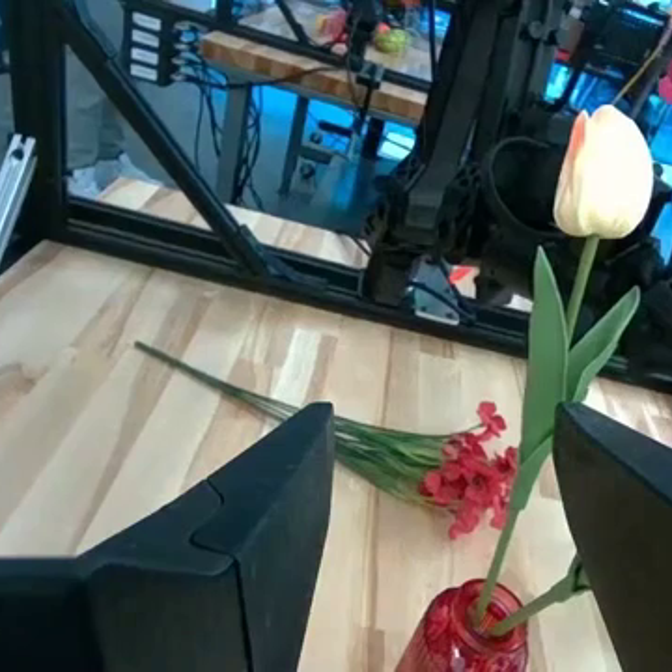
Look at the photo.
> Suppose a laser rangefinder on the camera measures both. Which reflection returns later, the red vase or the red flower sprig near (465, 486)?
The red flower sprig.
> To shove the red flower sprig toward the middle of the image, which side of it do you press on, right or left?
Right.
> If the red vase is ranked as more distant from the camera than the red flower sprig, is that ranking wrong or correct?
Wrong.
